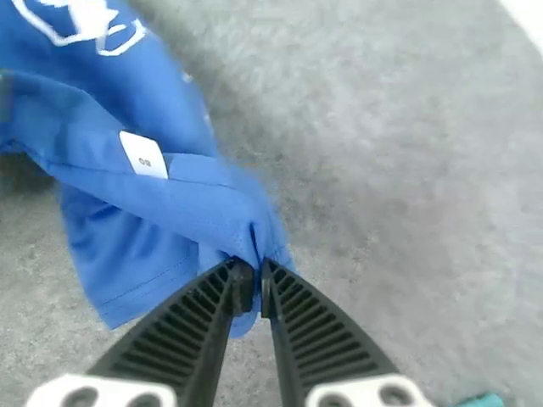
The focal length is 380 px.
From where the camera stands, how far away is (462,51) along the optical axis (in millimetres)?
334

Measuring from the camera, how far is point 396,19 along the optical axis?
31.5 centimetres

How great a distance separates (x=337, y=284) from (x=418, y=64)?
0.647 ft

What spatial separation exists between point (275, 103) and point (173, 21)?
9.0 cm

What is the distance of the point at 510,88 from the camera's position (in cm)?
35.1

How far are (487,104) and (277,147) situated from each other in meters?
0.200

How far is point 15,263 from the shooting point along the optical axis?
255mm

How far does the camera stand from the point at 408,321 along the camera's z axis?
13.26 inches

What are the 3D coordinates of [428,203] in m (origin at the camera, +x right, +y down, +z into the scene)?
(0.129, -0.001, 0.335)

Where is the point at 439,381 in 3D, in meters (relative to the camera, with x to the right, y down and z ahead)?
(0.145, 0.162, 0.350)

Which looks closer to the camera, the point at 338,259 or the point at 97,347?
the point at 97,347

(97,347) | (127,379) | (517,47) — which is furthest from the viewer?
(517,47)

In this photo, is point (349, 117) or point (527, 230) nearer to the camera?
point (349, 117)

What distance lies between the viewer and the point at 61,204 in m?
0.237

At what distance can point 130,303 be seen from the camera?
0.770 ft

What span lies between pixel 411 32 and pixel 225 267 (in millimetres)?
285

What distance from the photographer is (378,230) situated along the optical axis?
323 mm
